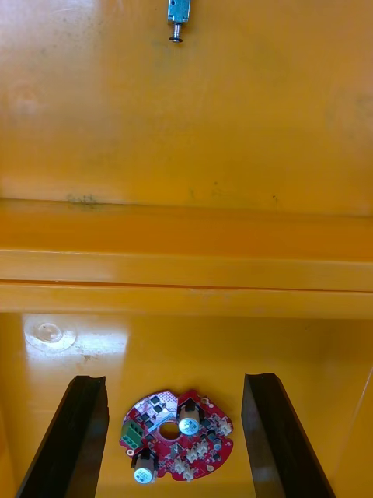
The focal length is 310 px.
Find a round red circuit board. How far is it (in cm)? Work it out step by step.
Pixel: (175, 447)
Opposite edges: (119, 439), (231, 433)
Size in the image = sqrt((231 - 119)^2 + (439 - 433)^2) = 112 px
Real size ≈ 9.0 cm
Distance = focal length * real size / size in the image = 310 * 9.0 / 112 = 24.9 cm
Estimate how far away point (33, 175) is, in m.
0.18
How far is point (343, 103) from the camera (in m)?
0.17
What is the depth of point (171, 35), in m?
0.16
